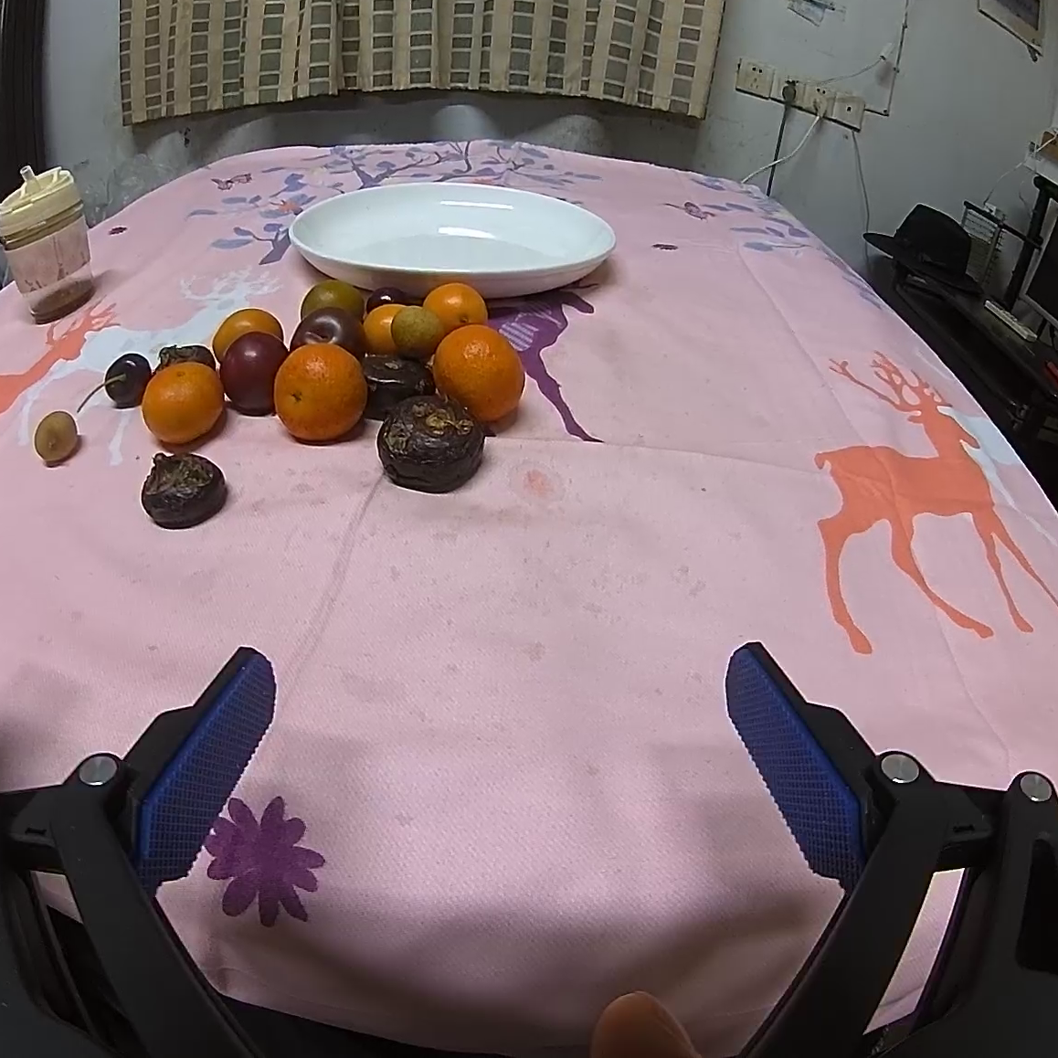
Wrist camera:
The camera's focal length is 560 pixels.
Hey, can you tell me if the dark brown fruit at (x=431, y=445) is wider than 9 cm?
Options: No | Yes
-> No
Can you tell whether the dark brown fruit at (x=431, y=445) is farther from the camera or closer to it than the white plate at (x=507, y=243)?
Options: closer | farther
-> closer
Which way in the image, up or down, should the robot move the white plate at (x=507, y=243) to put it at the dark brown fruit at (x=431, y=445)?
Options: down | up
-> down
